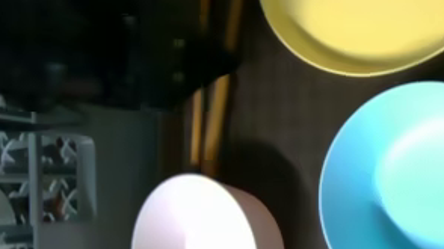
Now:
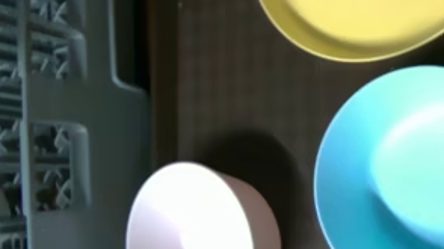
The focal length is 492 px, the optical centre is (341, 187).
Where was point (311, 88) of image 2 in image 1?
[317, 101]
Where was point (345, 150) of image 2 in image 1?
[349, 162]
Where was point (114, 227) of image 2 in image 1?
[119, 238]
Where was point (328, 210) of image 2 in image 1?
[332, 221]
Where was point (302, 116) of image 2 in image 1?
[307, 129]
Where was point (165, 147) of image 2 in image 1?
[171, 158]
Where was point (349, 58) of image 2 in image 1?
[354, 72]
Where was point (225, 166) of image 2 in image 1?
[230, 178]
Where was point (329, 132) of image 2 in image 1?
[334, 144]
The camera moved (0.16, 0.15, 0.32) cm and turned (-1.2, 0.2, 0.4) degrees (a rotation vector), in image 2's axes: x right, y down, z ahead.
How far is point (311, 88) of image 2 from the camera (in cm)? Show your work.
In image 1: (317, 101)
Lens distortion: small
Without the rotation = (317, 101) rotated by (1.2, -0.2, -0.4) degrees = (315, 91)
Disparity in x = 315 - 311 = 4 px, too small to triangulate
Depth ~ 32.9 cm
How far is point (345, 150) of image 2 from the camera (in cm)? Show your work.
In image 1: (349, 162)
Lens distortion: small
Without the rotation = (349, 162) rotated by (1.2, -0.2, -0.4) degrees = (347, 152)
Disparity in x = 347 - 345 = 2 px, too small to triangulate
Depth ~ 28.1 cm
